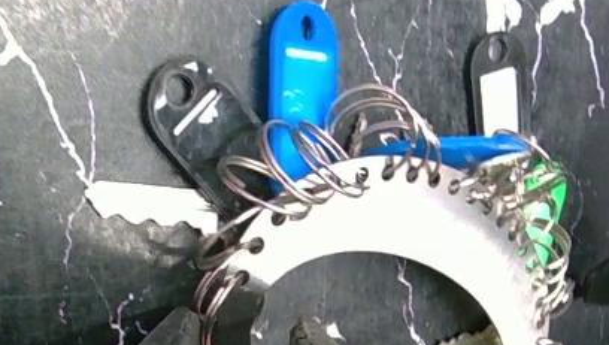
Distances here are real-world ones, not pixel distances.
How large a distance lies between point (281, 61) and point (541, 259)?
0.106 metres

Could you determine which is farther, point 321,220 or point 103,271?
point 321,220

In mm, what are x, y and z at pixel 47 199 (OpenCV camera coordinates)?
(-51, 5, 125)

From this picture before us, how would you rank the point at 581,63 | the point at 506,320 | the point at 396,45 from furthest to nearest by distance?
the point at 581,63 → the point at 506,320 → the point at 396,45

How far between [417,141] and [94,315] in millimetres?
92

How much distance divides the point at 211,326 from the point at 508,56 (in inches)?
4.99

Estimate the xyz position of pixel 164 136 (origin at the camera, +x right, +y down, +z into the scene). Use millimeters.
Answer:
(-30, -8, 139)

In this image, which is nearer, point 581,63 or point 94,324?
point 94,324

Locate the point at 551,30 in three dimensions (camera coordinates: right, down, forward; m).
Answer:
(0.080, -0.045, 0.223)

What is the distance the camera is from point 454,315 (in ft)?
0.680

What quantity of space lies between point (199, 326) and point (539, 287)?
11.6 cm

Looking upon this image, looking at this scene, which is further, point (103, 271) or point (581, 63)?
point (581, 63)

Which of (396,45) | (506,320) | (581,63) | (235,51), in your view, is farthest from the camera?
(581,63)

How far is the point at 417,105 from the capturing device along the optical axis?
0.187m

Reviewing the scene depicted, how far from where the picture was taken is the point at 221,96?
0.147m

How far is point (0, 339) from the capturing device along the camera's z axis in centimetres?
12.0

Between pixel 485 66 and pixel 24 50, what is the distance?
13.4 cm

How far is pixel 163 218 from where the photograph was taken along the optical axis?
0.460 ft

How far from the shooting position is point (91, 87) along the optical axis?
0.129m

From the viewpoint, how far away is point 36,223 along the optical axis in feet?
0.405

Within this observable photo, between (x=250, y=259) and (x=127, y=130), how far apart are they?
3.9 centimetres

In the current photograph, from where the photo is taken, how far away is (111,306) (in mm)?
135

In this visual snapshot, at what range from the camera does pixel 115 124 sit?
0.132 m
